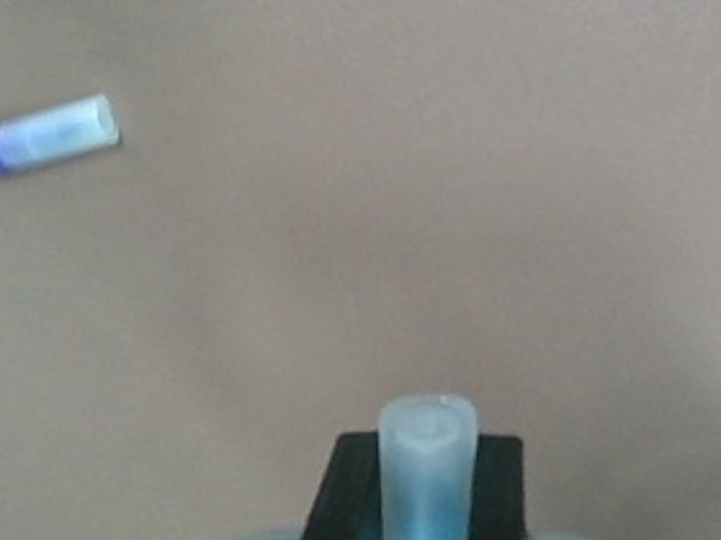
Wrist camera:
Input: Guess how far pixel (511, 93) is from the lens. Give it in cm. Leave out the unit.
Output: 31.8
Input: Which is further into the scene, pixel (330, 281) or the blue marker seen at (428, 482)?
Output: pixel (330, 281)
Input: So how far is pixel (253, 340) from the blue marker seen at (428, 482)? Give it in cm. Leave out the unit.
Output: 20.9
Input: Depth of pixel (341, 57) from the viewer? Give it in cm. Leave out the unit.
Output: 32.4
